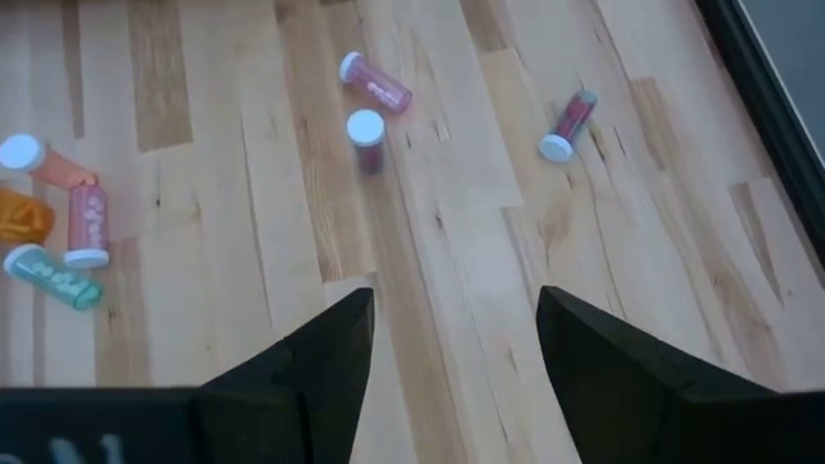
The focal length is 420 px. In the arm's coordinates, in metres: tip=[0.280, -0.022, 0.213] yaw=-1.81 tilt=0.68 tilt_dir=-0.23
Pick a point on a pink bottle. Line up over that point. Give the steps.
Pink bottle: at (359, 75)
Going straight down, the gripper lands at: (434, 349)
Gap right in the picture ~ -0.064 m
Gap up in the picture ~ 0.226 m
Picture right, in the arm's axes = (cos(yaw), sin(yaw)) = (cos(-1.81), sin(-1.81)) = (-0.237, -0.972)
Picture up, in the arm's axes = (-sin(yaw), cos(yaw)) = (0.972, -0.237)
Move = gap right * picture right + gap up * picture up = -0.064 * (-0.237, -0.972) + 0.226 * (0.972, -0.237) = (0.235, 0.009) m
Goal = tip + move = (0.280, -0.022) + (0.235, 0.009) = (0.515, -0.013) m
Distance to move = sqrt(0.235**2 + 0.009**2) = 0.235 m
Lined up before the move (within 0.02 m)? 0.235 >= 0.02, so no
